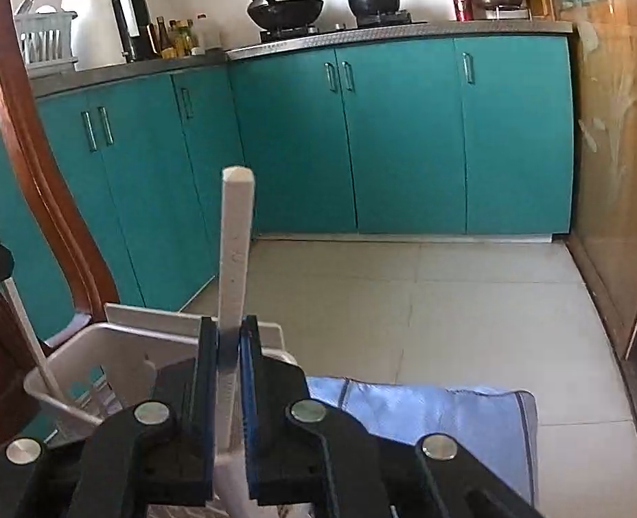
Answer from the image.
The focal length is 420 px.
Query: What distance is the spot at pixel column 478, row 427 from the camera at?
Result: Approximately 1.0 ft.
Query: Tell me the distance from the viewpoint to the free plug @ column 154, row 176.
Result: I can't tell, because I don't see any free plug.
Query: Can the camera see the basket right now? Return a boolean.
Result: True
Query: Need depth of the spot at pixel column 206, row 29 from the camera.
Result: The camera is 6.2 ft from the spot at pixel column 206, row 29.
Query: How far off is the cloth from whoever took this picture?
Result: It's 1.1 ft away.
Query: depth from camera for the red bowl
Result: I don't see any red bowl in this image.
